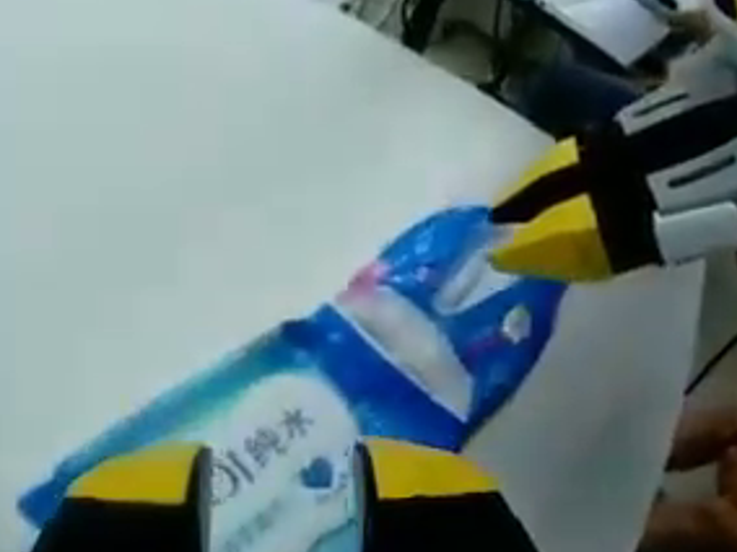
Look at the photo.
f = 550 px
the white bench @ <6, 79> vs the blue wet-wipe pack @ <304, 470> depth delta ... 13.4 cm
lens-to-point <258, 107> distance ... 42.1 cm
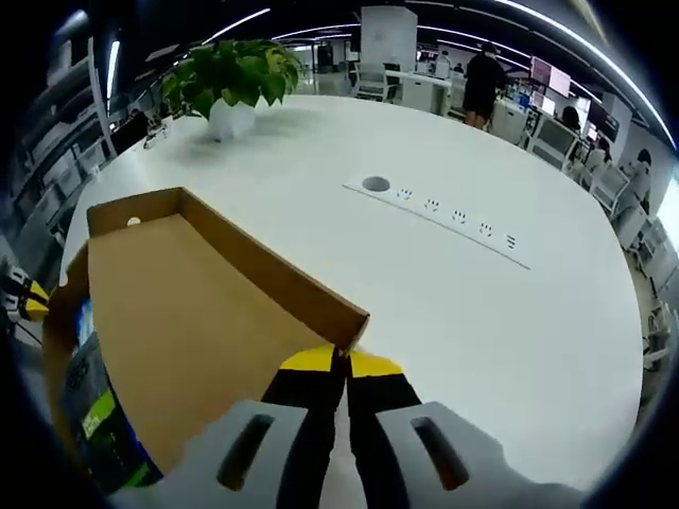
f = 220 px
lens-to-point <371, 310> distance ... 19.0 cm
